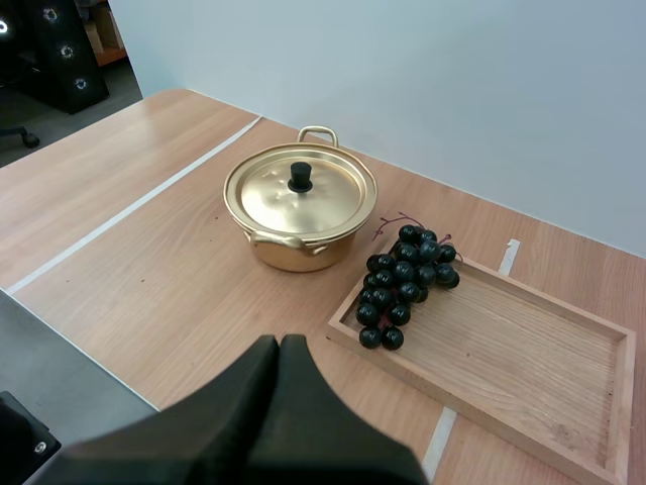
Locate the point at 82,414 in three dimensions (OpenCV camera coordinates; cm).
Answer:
(-63.5, 43.9, 101.0)

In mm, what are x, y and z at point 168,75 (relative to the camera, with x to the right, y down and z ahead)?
(-301, -327, 741)

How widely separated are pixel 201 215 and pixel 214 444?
0.478m

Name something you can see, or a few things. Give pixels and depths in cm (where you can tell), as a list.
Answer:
- grapes (404, 278): 37.2 cm
- black knob (300, 177): 41.3 cm
- counter (152, 274): 43.7 cm
- tray (525, 345): 38.3 cm
- pot (294, 254)

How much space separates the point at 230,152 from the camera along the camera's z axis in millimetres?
604

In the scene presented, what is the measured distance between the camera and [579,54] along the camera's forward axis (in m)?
0.390

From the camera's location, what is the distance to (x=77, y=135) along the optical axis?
0.618 metres

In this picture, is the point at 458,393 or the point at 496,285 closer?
the point at 458,393

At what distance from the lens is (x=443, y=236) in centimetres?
49.7

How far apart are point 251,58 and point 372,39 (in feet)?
0.708

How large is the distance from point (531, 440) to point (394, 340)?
0.132 metres

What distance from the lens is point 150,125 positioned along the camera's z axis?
64.7 cm

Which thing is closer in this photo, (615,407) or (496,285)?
(615,407)

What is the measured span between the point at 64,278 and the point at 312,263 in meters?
0.275

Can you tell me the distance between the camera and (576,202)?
0.485 metres

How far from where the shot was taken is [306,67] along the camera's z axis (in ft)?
1.869

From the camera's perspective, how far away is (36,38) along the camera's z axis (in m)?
1.729
